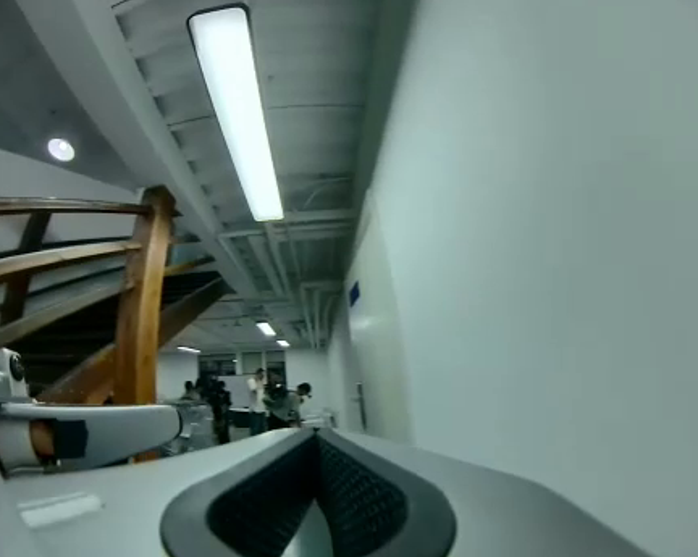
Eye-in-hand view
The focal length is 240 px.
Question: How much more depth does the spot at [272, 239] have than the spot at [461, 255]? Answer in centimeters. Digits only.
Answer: 121

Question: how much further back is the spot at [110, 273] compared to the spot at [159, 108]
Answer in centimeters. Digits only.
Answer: 104

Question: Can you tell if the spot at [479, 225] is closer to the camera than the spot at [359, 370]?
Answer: yes

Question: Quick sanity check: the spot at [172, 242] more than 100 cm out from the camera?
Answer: yes

